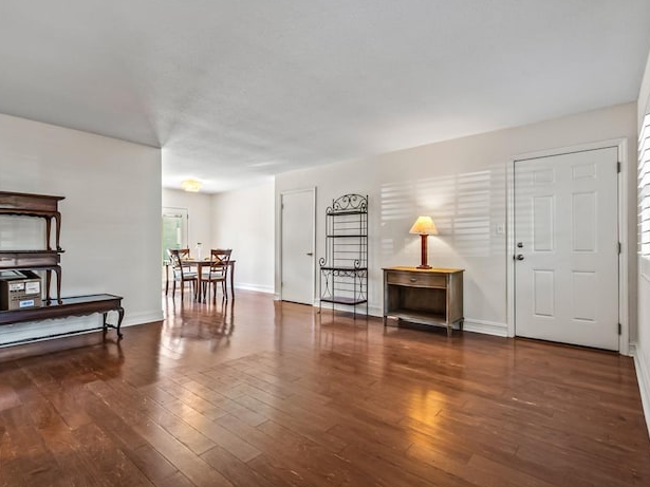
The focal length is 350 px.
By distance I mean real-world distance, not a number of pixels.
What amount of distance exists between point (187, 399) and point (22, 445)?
0.84 metres

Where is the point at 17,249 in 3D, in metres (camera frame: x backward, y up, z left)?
(-3.73, -0.07, 3.24)

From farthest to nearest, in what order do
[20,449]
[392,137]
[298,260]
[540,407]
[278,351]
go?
[298,260] → [392,137] → [278,351] → [540,407] → [20,449]

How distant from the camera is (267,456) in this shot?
5.76 ft

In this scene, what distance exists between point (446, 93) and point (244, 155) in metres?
3.14

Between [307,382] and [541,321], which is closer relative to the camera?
[307,382]

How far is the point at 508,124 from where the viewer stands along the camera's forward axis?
389 cm

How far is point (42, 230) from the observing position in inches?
153

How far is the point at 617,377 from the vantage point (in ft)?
9.15

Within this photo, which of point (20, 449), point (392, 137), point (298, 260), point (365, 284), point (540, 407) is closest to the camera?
point (20, 449)

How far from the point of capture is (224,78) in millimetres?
2827

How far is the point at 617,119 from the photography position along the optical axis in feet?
11.1

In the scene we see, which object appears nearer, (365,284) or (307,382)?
(307,382)

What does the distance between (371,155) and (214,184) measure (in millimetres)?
3875

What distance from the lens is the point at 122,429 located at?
2005 millimetres

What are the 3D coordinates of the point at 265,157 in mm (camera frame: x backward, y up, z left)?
(-5391, 1307, 900)

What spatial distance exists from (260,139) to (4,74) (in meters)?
2.41

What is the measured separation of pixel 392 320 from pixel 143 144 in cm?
410

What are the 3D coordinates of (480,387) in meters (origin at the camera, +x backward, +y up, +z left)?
(-2.61, -1.05, -1.14)

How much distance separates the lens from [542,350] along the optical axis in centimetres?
353

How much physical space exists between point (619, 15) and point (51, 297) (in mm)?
5419

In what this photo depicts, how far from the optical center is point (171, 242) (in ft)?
27.6

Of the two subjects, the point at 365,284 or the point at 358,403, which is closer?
the point at 358,403
